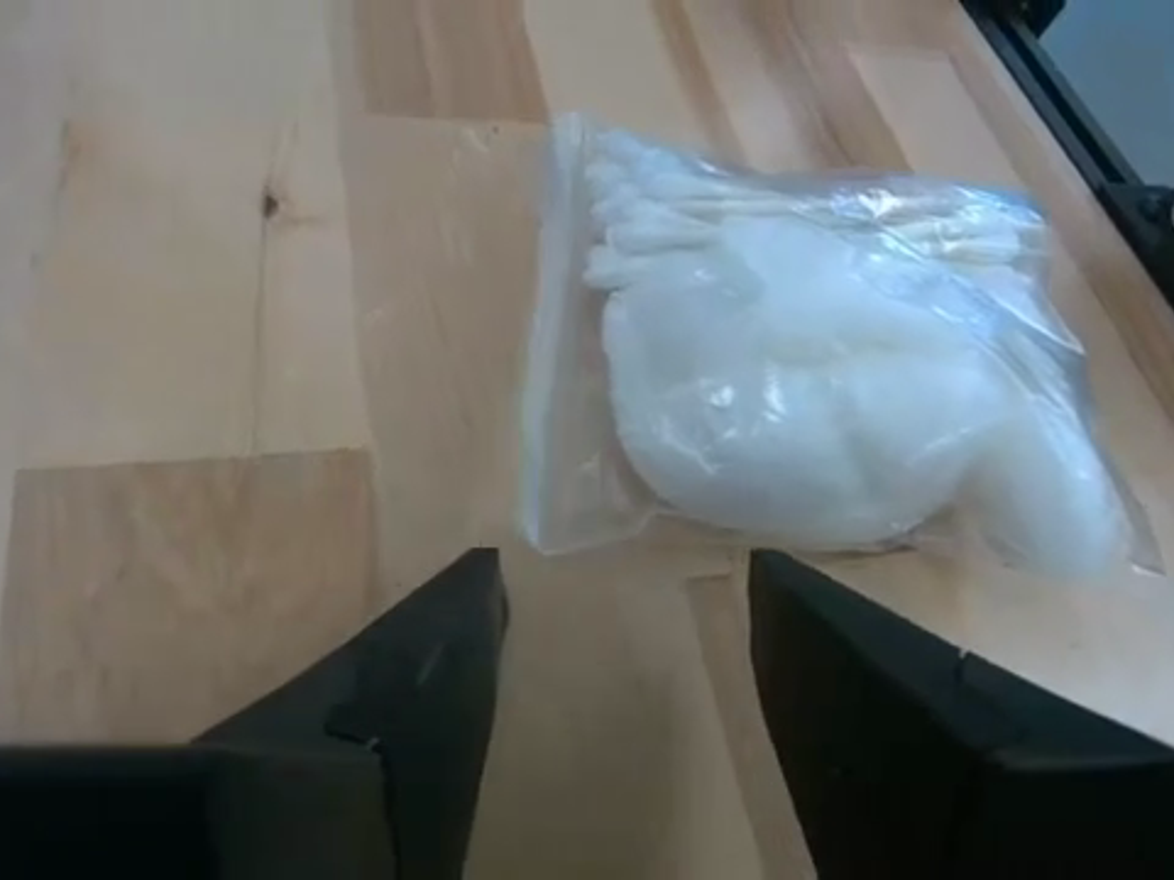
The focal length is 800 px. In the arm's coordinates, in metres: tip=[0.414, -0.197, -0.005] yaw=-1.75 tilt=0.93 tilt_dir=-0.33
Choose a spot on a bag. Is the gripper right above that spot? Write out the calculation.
Bag: at (832, 407)
Where the gripper would land: (621, 607)
Gap right in the image ≈ 0.022 m
Gap up in the image ≈ 0.019 m
Image right, in the arm's axes = (cos(yaw), sin(yaw)) = (cos(-1.75), sin(-1.75)) = (-0.178, -0.984)
Image up, in the arm's axes = (-sin(yaw), cos(yaw)) = (0.984, -0.178)
Move = gap right * image right + gap up * image up = 0.022 * (-0.178, -0.984) + 0.019 * (0.984, -0.178) = (0.015, -0.025) m
Goal = tip + move = (0.414, -0.197) + (0.015, -0.025) = (0.429, -0.222) m
Length of the move = sqrt(0.015^2 + (-0.025)^2) = 0.029 m
Lined up (within 0.02 m)? 0.029 >= 0.02, so no
